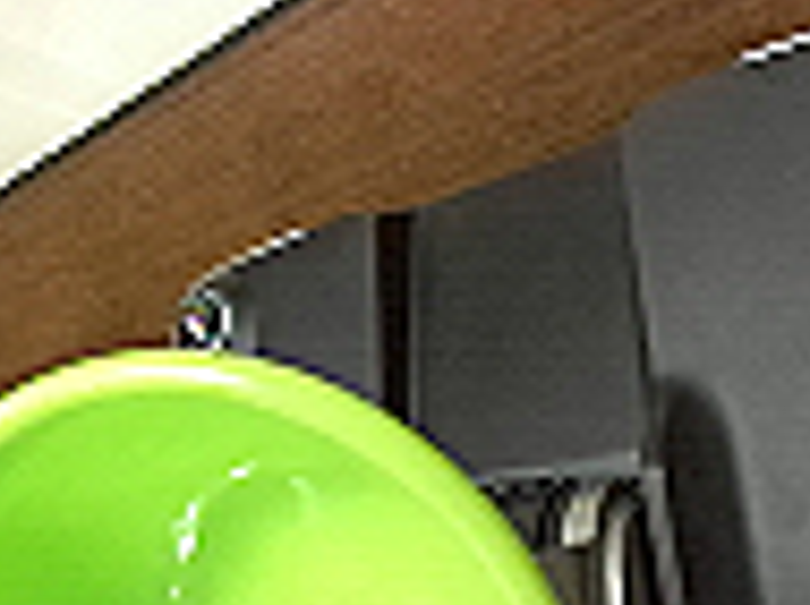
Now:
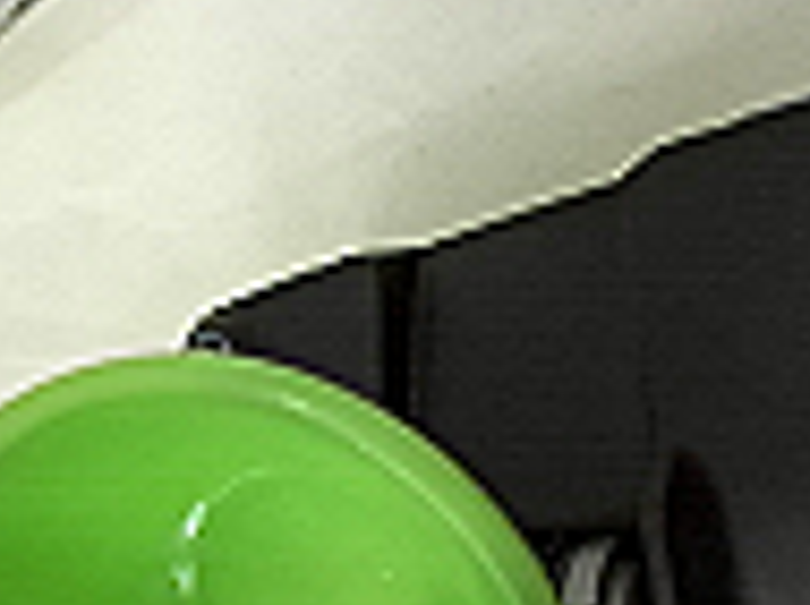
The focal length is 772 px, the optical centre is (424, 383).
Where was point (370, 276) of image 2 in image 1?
[368, 237]
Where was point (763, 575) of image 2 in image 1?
[763, 511]
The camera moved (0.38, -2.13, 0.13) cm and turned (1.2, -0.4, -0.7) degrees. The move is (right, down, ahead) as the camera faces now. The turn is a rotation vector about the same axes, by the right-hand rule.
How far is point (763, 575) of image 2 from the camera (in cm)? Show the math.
Match in image 1: (763, 511)
Lens distortion: small
Without the rotation = (763, 511) rotated by (-1.2, 0.4, 0.7) degrees = (769, 532)
Disparity in y = 532 - 575 = -43 px
Pixels from centre = 532 - 383 = 149 px
Depth = (focal length · move down - pixels from centre · move ahead) / disparity = (772 · (-2.13) - 149 · 0.13) / (-43) = (-1644.36 - 19.37) / (-43) = -1663.73 / (-43) = 38.7 cm
